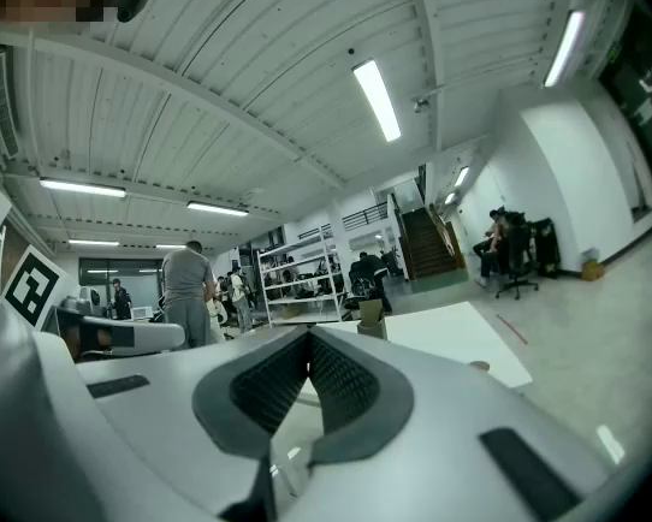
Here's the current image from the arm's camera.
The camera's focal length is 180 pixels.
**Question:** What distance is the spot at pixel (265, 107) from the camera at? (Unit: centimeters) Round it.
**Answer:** 146

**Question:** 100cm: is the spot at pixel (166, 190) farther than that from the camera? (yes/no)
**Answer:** Yes.

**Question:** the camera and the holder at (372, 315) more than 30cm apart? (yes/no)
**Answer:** Yes.

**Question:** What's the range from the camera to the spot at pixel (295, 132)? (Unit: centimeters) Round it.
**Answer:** 195

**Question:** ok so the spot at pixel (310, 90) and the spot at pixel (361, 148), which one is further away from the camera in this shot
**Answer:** spot at pixel (361, 148)

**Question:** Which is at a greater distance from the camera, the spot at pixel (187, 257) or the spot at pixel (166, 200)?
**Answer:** spot at pixel (166, 200)

